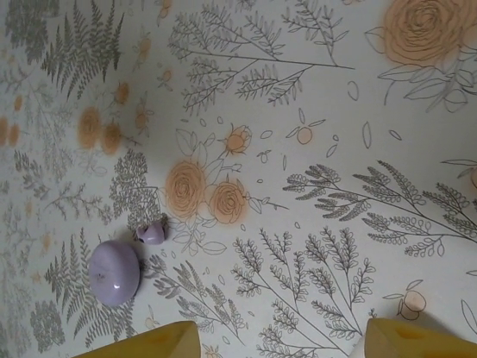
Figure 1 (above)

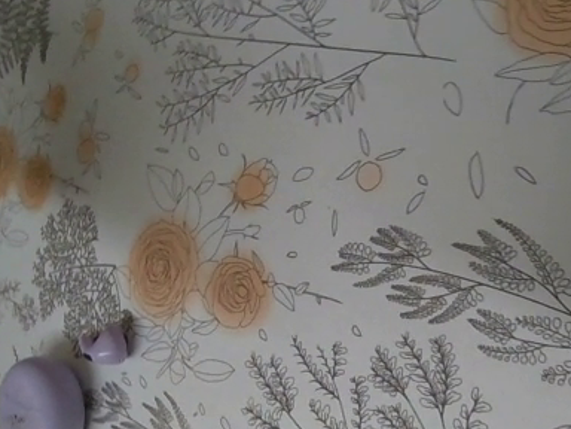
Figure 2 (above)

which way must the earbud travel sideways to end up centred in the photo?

Right

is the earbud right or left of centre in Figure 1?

Left

